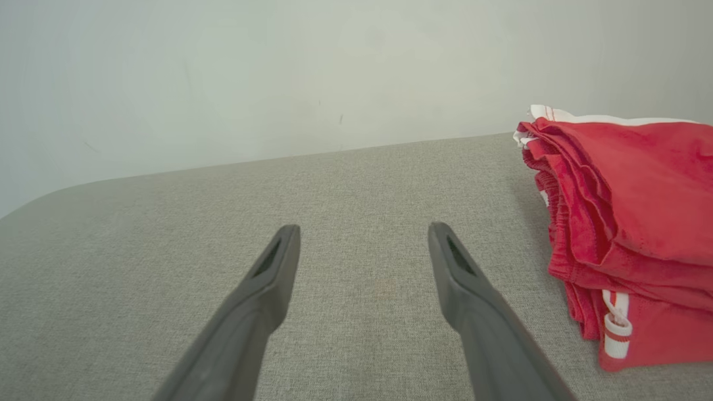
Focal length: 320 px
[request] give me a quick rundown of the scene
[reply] Two dark gripper fingers reach in from the bottom edge over a grey, finely textured surface. A stack of red fabric with some white parts sits at the right, partly cut off by the frame. A plain pale wall runs along the back.
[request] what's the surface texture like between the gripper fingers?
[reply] Fine, speckled grey, fabric-like
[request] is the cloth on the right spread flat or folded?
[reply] Folded, in layers
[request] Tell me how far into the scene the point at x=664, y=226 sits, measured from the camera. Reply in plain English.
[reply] The distance between the lens and the point at x=664, y=226 is 15.1 cm.
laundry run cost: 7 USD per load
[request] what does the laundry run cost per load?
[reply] It costs 7 USD per load.
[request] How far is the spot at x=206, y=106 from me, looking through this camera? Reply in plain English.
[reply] The range from the camera to the spot at x=206, y=106 is 66.4 cm.
